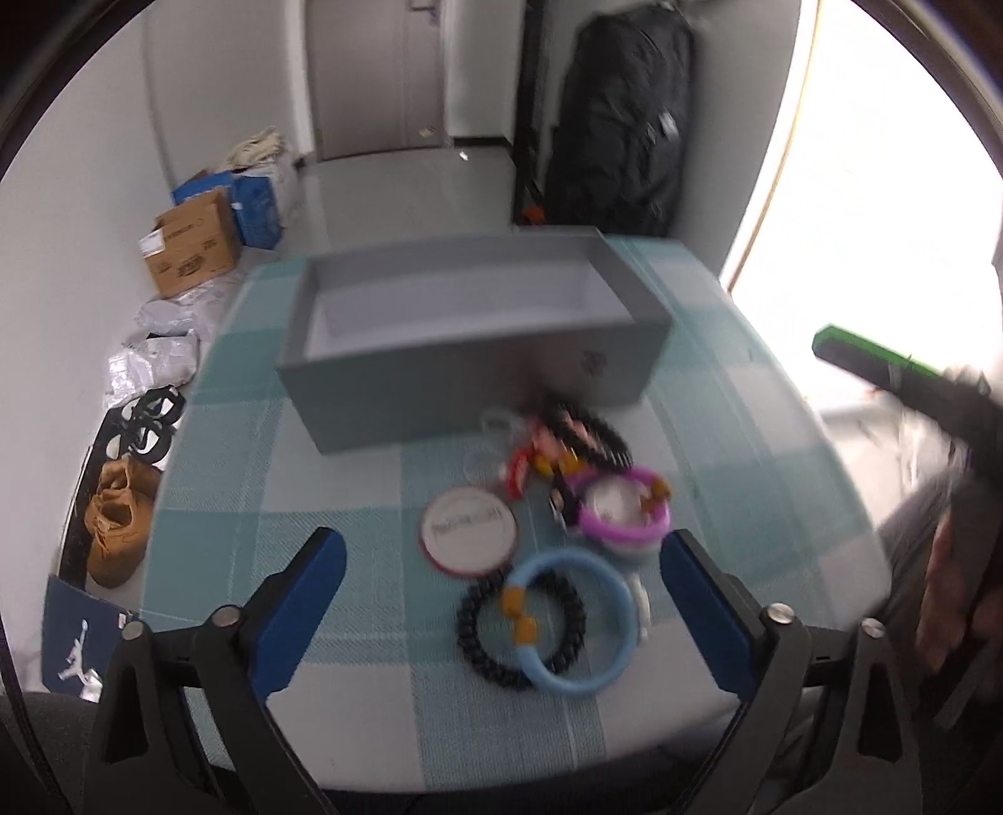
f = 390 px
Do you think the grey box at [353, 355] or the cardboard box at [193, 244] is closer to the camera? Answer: grey box
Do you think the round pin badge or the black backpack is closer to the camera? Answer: round pin badge
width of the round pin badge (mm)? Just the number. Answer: 41
